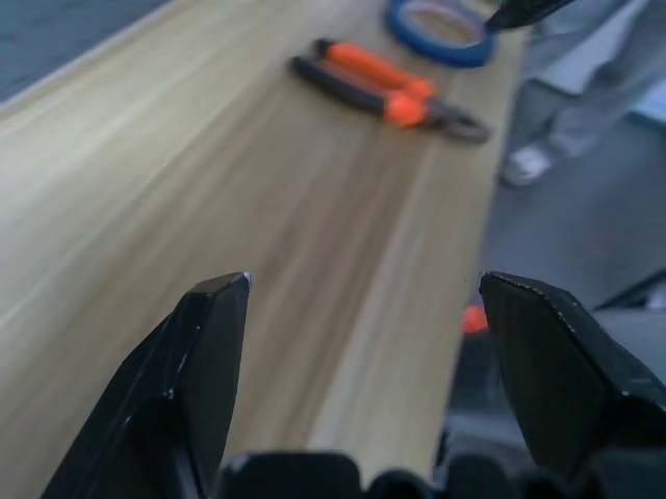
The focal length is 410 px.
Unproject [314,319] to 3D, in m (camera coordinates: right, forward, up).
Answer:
(-0.009, 0.207, -0.034)

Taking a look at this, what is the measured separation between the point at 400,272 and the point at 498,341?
0.457ft

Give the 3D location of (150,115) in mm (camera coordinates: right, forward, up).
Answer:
(-114, 255, 85)

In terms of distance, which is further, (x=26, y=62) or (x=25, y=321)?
(x=26, y=62)

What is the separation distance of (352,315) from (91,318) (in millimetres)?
122

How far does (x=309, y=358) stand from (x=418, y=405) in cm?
5.7

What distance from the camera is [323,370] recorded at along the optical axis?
0.194 metres

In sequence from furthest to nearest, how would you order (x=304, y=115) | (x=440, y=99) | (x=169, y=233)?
(x=440, y=99), (x=304, y=115), (x=169, y=233)

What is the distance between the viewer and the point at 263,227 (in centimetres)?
22.9

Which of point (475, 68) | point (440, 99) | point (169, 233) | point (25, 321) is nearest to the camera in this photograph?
point (25, 321)

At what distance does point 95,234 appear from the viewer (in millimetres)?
203

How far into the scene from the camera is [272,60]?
315 mm

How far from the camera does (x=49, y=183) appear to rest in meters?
0.212

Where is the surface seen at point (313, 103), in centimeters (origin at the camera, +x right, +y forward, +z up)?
(-1.4, 29.8, 10.8)

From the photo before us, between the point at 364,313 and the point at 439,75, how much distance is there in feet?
0.828

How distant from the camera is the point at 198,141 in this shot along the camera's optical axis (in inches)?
9.94

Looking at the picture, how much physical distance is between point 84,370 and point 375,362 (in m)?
0.129

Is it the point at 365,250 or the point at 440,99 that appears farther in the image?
the point at 440,99

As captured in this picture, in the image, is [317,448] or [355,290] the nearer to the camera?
[317,448]

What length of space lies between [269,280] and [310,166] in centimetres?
8.7

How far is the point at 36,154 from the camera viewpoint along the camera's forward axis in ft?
0.721

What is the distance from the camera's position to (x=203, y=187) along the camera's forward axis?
0.234m

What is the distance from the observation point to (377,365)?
0.661ft
